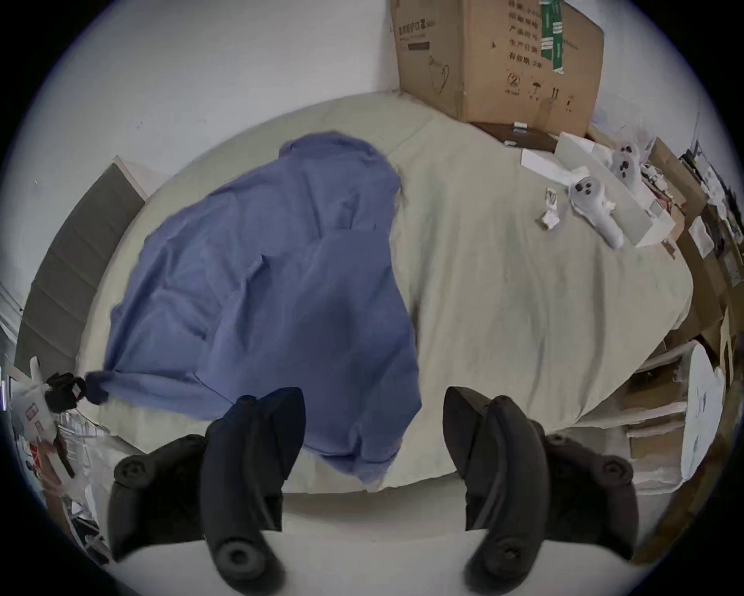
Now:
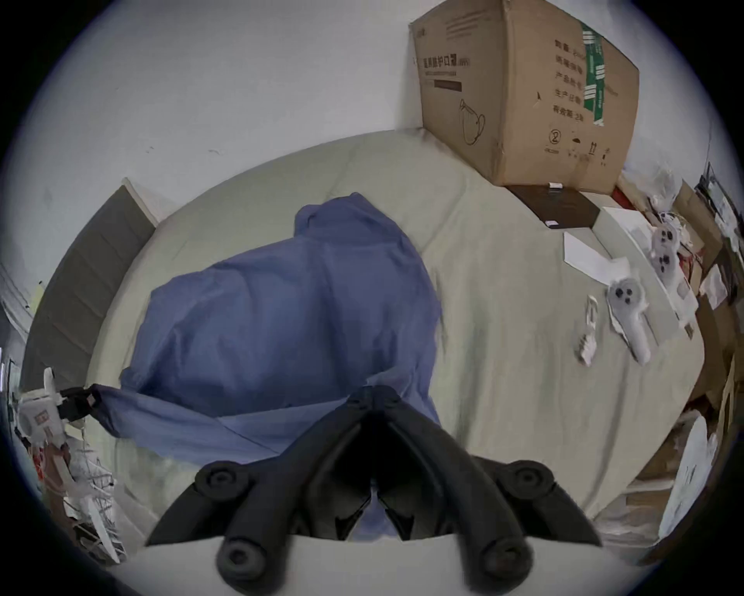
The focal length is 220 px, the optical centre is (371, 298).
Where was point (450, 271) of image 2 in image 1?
[410, 166]
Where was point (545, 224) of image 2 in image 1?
[504, 143]
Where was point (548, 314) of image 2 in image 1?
[506, 194]
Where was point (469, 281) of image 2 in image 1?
[428, 171]
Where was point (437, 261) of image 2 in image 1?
[399, 161]
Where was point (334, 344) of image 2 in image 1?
[306, 213]
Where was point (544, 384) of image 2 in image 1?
[508, 239]
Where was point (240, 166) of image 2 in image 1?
[226, 133]
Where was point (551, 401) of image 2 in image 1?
[520, 253]
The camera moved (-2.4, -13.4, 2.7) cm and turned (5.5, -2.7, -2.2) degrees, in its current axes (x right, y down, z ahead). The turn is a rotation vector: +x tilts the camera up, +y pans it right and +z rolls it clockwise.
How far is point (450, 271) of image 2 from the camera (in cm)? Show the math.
In image 1: (410, 166)
Lens distortion: too large to triangulate
Estimated depth ≈ 28.3 cm
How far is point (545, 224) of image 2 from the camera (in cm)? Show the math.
In image 1: (504, 143)
Lens distortion: too large to triangulate
Estimated depth ≈ 31.1 cm
